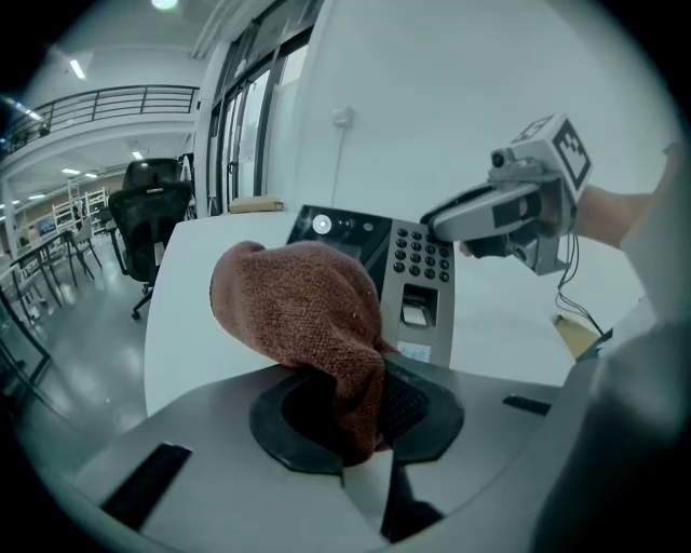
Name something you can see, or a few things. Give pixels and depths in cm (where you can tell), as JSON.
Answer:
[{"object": "office chair", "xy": [146, 215]}, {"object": "cloth", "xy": [305, 317], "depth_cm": 7.6}]

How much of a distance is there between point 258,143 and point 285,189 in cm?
110.3

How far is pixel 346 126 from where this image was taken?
587 millimetres

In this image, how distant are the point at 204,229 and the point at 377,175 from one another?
67.1cm

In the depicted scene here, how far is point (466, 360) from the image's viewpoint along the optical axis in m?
0.203

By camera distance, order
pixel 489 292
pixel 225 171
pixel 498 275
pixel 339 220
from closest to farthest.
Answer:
pixel 339 220, pixel 489 292, pixel 498 275, pixel 225 171

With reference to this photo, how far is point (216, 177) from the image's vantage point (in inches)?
85.44

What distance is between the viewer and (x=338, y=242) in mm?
146

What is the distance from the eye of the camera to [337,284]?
90mm

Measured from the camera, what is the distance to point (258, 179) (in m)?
1.484

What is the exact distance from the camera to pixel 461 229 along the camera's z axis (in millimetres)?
113

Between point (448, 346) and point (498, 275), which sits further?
point (498, 275)

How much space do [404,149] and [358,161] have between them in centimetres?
19.9

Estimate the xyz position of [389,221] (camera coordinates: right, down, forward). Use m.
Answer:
(0.038, -0.049, 0.144)

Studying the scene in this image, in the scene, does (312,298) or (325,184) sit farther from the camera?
(325,184)

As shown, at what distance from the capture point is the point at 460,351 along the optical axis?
8.49 inches

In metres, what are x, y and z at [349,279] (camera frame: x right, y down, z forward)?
(0.001, 0.003, 0.097)

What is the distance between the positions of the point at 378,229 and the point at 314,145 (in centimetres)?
86.0
